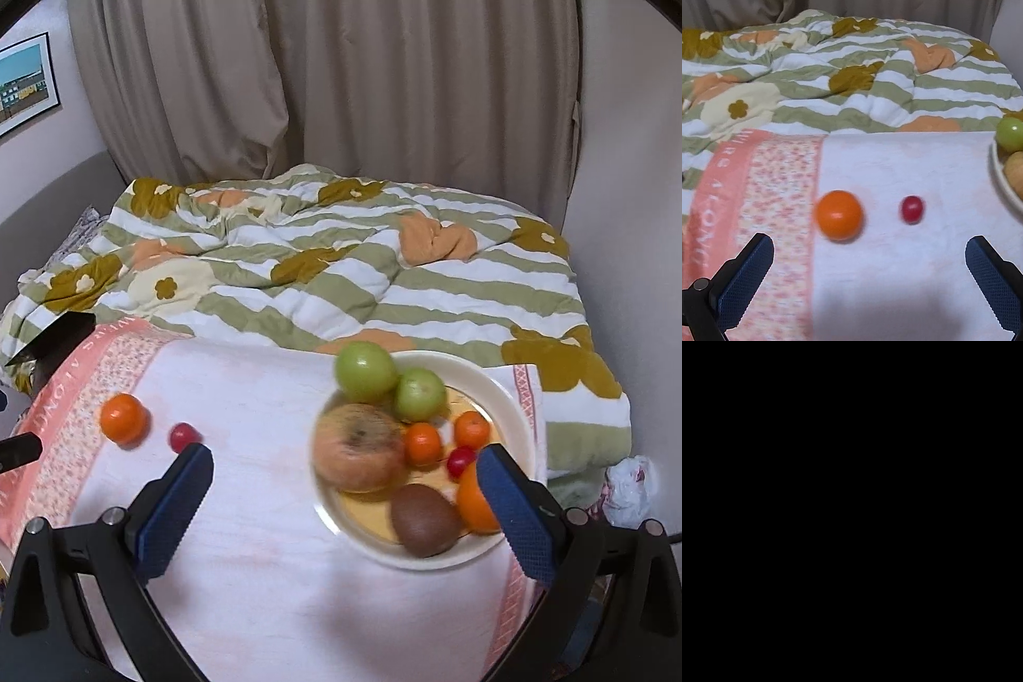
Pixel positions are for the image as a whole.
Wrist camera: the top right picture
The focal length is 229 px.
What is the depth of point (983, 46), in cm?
93.2
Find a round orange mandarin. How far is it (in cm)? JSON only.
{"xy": [839, 215], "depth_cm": 24.3}
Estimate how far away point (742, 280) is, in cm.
7.1
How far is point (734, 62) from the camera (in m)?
0.713
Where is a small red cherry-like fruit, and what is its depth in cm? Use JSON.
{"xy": [912, 209], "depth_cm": 26.9}
